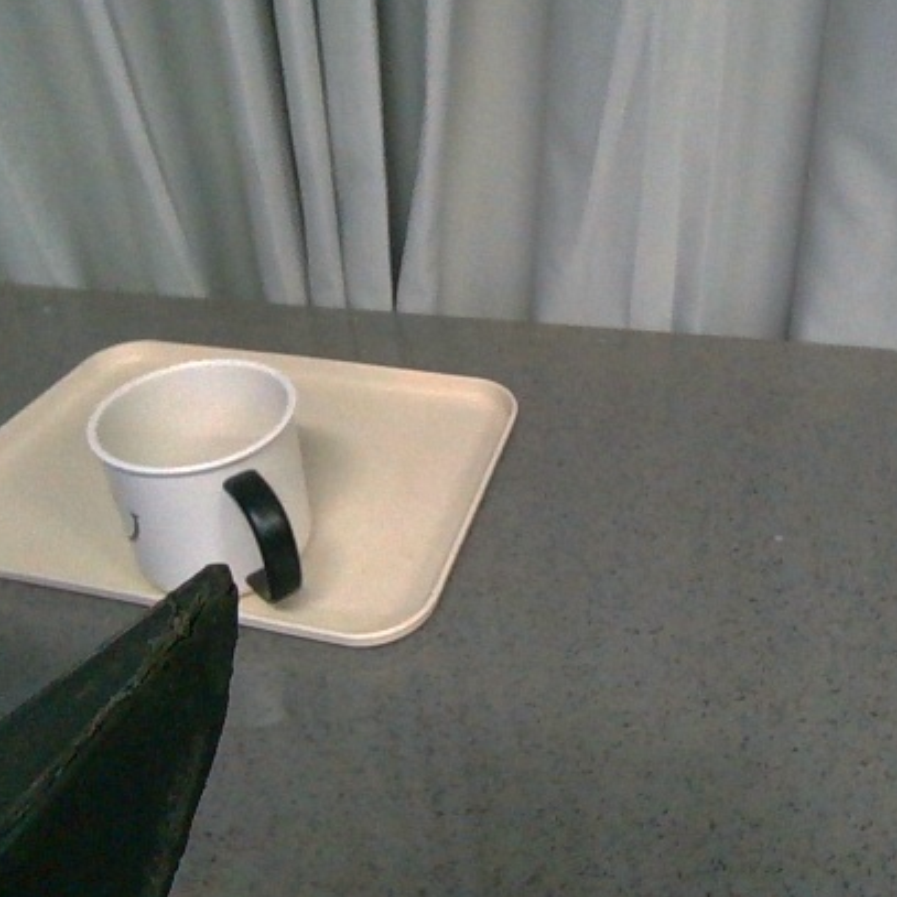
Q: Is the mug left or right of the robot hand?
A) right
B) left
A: B
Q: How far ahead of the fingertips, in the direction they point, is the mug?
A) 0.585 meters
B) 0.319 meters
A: B
